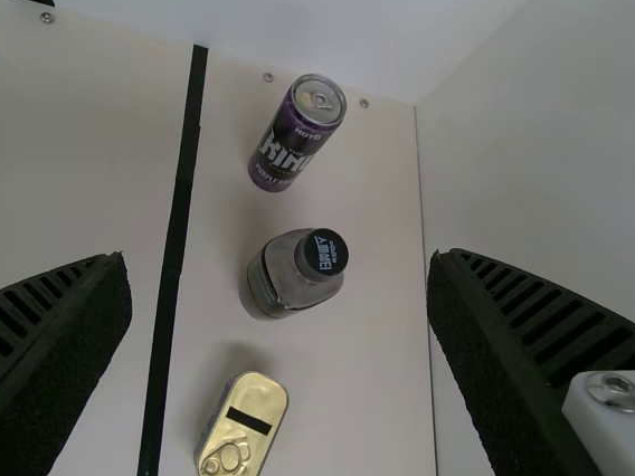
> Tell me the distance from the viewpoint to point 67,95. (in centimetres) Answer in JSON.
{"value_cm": 46.1}
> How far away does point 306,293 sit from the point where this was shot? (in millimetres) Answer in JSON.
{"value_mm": 357}
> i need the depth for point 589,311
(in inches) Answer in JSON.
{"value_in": 3.0}
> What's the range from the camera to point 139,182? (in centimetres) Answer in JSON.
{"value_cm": 46.4}
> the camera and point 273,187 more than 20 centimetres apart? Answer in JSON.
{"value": true}
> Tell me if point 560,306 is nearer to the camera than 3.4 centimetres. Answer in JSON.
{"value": false}
